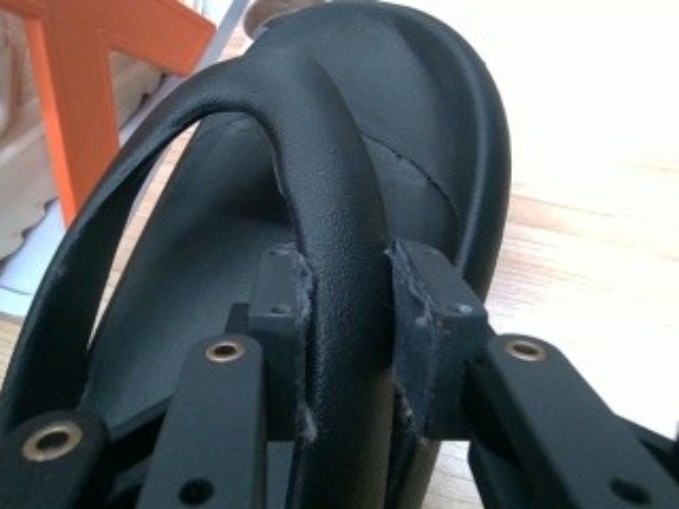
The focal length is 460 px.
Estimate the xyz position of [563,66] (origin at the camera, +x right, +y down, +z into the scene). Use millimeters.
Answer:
(105, -89, 224)

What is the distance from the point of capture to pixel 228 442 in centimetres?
5.4

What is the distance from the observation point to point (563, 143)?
20.5 cm

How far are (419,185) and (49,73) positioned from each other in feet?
0.43

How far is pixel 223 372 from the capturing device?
0.215 feet

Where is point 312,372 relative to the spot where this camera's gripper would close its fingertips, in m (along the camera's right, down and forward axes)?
(-0.007, 0.015, -0.028)

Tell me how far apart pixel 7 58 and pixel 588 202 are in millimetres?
233

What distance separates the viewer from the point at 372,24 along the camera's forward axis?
18.5 cm

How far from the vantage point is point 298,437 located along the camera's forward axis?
0.08 meters

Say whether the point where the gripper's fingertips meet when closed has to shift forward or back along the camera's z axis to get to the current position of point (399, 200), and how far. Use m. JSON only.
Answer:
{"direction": "forward", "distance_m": 0.040}

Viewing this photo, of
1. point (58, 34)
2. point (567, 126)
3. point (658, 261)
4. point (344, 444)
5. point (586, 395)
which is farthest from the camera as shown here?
point (567, 126)

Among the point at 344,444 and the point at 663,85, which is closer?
the point at 344,444

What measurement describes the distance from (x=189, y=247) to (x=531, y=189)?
14.0cm

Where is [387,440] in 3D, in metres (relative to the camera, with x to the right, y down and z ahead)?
(0.009, 0.037, 0.092)

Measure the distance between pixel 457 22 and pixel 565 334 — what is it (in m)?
0.17

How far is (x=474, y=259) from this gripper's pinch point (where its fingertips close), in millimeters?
38

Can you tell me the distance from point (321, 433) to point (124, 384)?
0.354 feet

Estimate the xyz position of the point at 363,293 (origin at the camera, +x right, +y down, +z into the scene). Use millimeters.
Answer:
(5, 8, 90)

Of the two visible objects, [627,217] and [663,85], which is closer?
[627,217]

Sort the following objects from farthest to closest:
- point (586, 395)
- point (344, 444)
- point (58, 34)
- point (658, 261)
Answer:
point (658, 261) > point (58, 34) > point (344, 444) > point (586, 395)

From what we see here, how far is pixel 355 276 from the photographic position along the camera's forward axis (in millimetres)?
90

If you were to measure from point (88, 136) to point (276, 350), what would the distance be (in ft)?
0.48

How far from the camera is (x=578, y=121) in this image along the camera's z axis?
209mm

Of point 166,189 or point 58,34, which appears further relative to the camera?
point 166,189

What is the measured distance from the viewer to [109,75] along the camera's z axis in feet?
0.58

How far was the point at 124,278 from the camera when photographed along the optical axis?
17.4 centimetres

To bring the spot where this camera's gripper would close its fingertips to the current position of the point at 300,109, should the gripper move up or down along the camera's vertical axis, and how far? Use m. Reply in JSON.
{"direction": "up", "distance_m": 0.041}
